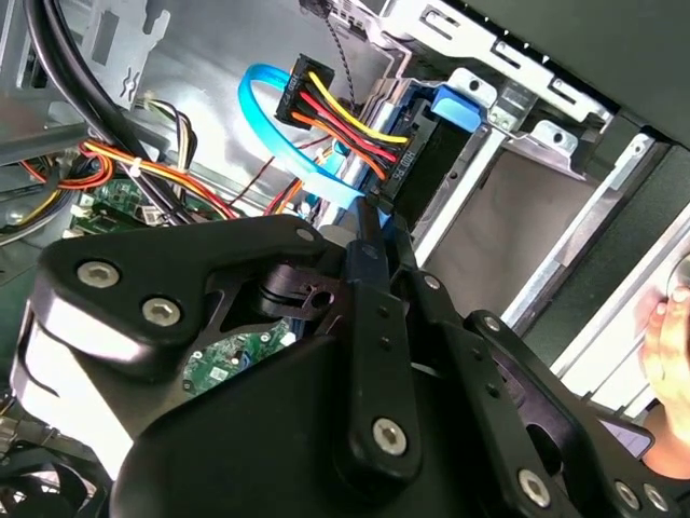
[request] What's the range from the camera to the surface at (x=622, y=148) (centimeters)? Answer in a sentence.
[reply] The camera is separated from the surface at (x=622, y=148) by 14.0 cm.
[request] What's the range from the camera to the surface at (x=68, y=155) (centimeters)? Answer in a sentence.
[reply] The camera is separated from the surface at (x=68, y=155) by 27.2 cm.
[request] What's the range from the camera to the surface at (x=493, y=370) (centimeters)? Answer in a sentence.
[reply] The camera is separated from the surface at (x=493, y=370) by 8.9 cm.
